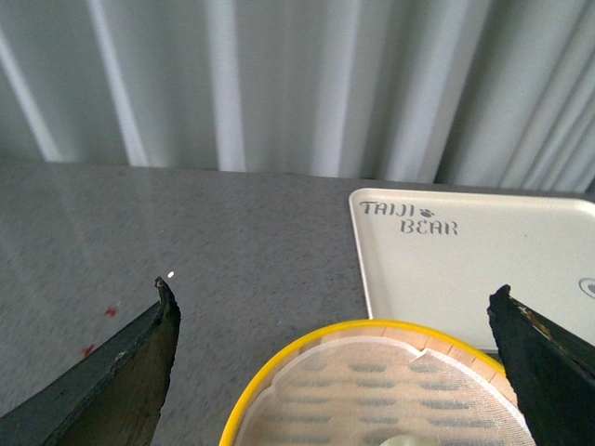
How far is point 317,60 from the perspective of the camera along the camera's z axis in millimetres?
517

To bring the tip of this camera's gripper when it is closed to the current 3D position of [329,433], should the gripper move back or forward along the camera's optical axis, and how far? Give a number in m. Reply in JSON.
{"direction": "forward", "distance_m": 0.161}

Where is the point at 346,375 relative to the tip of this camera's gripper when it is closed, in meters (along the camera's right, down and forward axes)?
(0.030, 0.096, 0.193)

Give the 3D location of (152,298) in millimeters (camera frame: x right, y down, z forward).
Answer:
(-153, 74, 390)

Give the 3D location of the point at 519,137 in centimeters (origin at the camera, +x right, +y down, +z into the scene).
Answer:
(34.3, -14.0, 56.7)

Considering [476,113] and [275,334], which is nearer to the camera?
[275,334]

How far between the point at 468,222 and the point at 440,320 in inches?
8.59

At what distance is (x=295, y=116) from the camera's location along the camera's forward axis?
22.84 inches

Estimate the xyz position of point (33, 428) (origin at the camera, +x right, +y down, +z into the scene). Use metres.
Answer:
(-0.041, 0.031, 0.057)

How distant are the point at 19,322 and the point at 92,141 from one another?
1.175ft

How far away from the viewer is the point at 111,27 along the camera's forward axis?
47.4cm

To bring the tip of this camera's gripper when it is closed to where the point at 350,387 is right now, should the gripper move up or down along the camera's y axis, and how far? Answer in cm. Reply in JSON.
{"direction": "down", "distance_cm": 10.3}

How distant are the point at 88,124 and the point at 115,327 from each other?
389mm

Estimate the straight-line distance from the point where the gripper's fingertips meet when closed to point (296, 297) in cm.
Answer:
30.7

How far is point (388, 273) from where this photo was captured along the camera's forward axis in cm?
44.3

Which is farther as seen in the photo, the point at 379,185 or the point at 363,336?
the point at 379,185

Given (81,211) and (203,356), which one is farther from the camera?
(81,211)

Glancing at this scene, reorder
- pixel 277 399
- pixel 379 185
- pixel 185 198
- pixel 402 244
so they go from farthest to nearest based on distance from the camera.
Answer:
pixel 379 185
pixel 185 198
pixel 402 244
pixel 277 399

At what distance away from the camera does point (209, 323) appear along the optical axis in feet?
1.213

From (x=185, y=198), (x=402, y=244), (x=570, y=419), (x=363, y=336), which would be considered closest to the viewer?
(x=570, y=419)

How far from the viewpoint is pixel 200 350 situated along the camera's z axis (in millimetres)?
343

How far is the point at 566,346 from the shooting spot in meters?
0.077

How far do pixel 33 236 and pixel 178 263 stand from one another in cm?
19.4

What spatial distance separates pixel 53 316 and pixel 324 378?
0.898ft

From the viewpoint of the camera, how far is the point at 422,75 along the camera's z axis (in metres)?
0.524

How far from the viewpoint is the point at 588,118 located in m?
0.541

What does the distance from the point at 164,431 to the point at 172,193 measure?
0.361 meters
